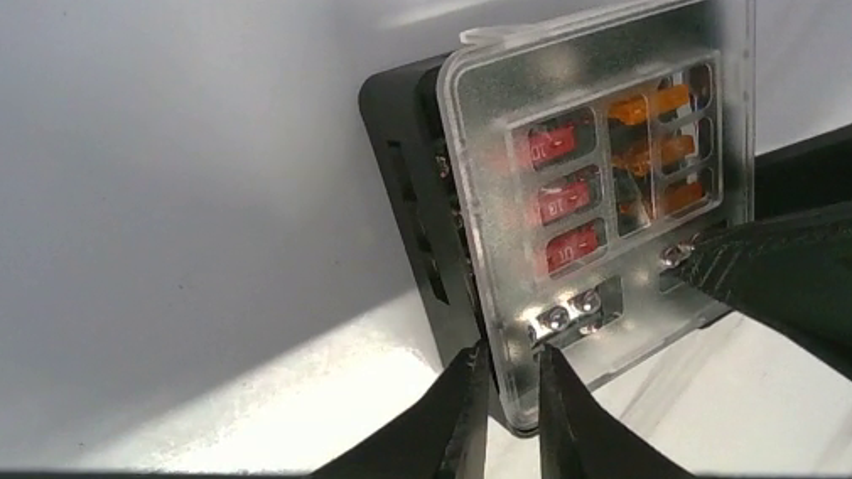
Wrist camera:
In this image, the depth of the fuse box is roughly 13 cm.
The range from the camera to the red fuse at pixel (571, 247) is 14 cm.
The true width of the fuse box is 8 cm.
In the real scene, the fuse box at pixel (559, 156) and the red fuse at pixel (571, 247) are separated by 2 cm, point to point.
